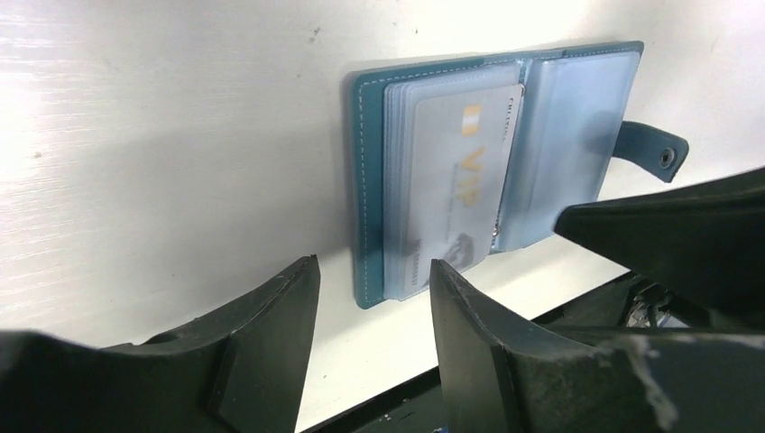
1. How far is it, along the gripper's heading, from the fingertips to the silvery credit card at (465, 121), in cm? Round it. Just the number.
4
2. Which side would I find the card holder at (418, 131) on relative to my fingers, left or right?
right
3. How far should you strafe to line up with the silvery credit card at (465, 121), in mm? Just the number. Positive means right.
+34
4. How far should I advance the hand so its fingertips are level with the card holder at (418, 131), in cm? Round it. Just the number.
3
